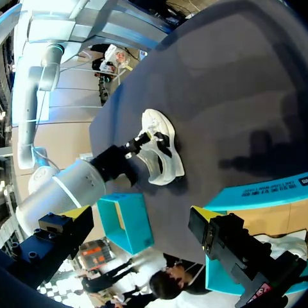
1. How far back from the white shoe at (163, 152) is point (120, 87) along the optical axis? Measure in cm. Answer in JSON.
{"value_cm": 29.4}
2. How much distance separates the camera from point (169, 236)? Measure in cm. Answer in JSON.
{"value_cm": 53.9}
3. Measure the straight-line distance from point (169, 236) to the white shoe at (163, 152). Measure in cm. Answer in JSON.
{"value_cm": 39.9}
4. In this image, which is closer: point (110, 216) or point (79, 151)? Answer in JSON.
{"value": "point (110, 216)"}
